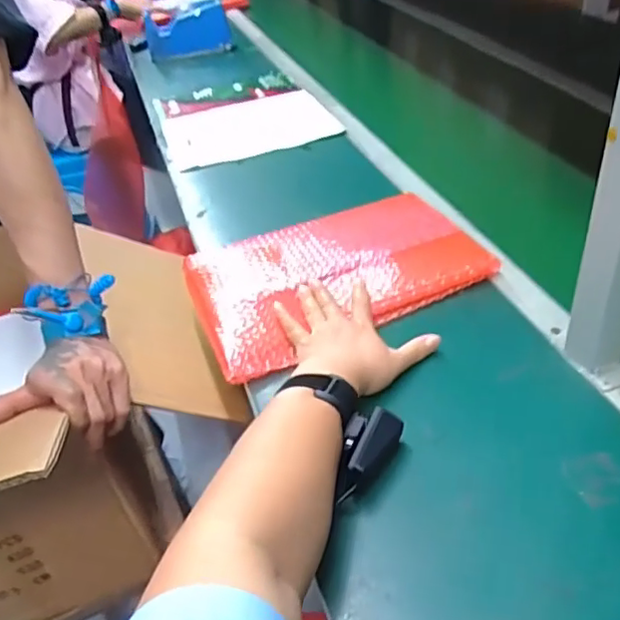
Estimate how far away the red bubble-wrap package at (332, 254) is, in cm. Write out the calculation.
Opposite edges: (213, 351), (487, 250)
True span ≈ 33.8 cm
Apparent span = √((487 − 213)² + (351 − 250)²) = 292 px
Focal length ≈ 600 px
Distance = focal length × true span ÷ apparent span = 600 × 33.8 ÷ 292 = 69.5 cm
